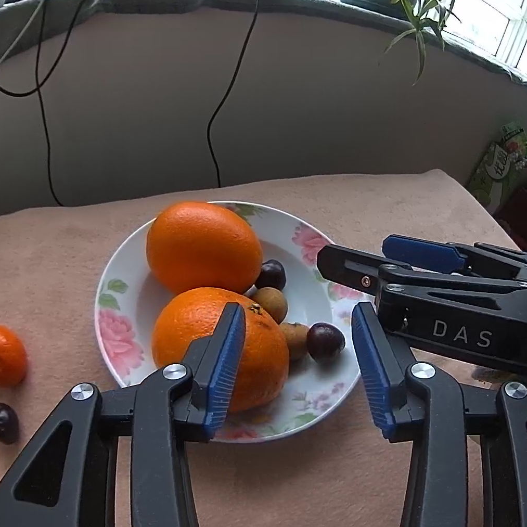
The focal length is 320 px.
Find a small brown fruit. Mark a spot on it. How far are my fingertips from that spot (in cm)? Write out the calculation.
Where the fingertips would meet: at (298, 312), depth ≈ 13.1 cm
Small brown fruit: at (271, 299), depth ≈ 20.1 cm
Ahead = object depth − fingertip depth = 20.1 − 13.1 = 7.0 cm
Right of the fingertips ≈ -1.7 cm
Down from the fingertips ≈ 1.0 cm
Straight-line distance = √(ahead² + right² + down²) = √(7.0² + (-1.7)² + 1.0²) = 7.3 cm
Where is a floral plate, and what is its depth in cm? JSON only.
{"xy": [129, 301], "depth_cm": 18.3}
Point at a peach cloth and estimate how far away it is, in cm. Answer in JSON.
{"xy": [323, 491], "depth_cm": 13.7}
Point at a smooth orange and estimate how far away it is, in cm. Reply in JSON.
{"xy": [196, 242], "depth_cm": 17.7}
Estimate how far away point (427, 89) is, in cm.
50.9
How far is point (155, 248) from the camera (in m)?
0.177
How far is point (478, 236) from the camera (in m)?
0.353
